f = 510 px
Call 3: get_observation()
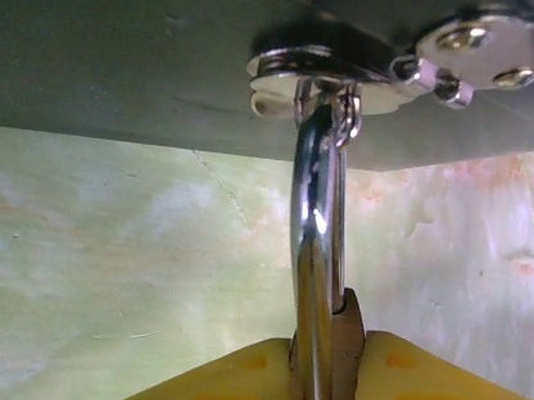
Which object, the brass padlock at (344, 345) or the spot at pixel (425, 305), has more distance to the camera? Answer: The spot at pixel (425, 305).
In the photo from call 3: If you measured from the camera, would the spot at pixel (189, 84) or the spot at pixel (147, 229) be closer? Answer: The spot at pixel (189, 84).
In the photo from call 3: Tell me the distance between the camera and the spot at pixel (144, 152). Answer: Approx. 0.119 meters.
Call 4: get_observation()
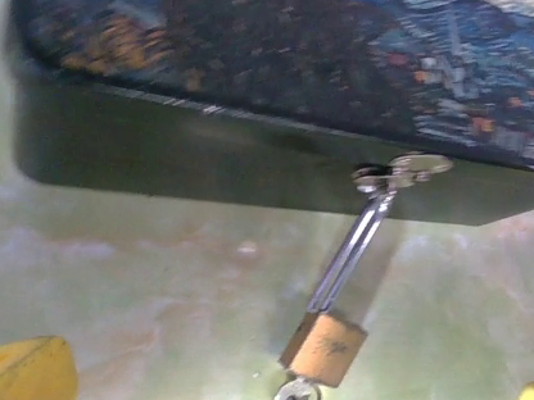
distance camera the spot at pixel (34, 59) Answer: Approx. 0.114 meters.
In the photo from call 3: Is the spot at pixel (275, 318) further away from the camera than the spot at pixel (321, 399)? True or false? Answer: True.
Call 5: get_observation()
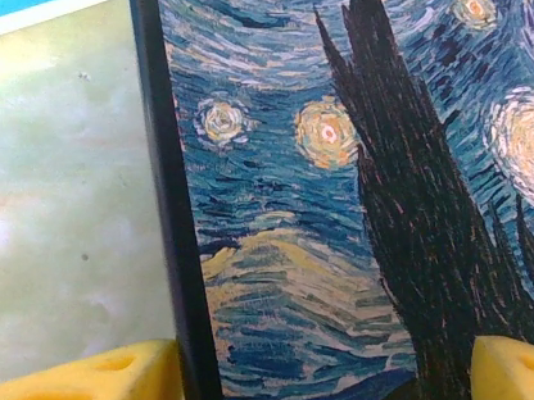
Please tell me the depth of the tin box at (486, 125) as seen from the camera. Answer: Approx. 0.106 meters.
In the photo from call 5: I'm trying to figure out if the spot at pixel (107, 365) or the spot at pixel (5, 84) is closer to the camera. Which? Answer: The spot at pixel (107, 365).
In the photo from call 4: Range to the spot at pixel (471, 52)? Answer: Approx. 0.180 meters.
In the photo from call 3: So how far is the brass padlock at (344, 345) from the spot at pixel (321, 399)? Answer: Approx. 0.013 meters.
